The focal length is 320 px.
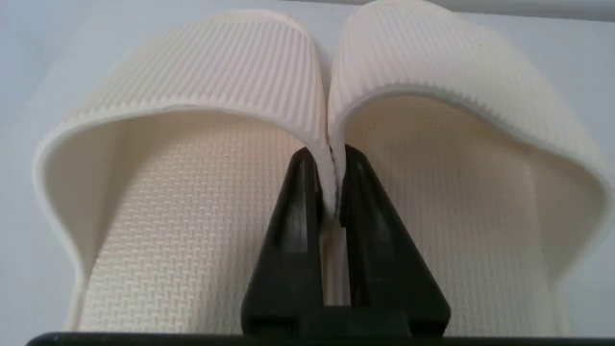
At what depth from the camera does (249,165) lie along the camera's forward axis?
0.183 m

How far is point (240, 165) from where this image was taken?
0.183m

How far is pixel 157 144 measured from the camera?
0.605ft
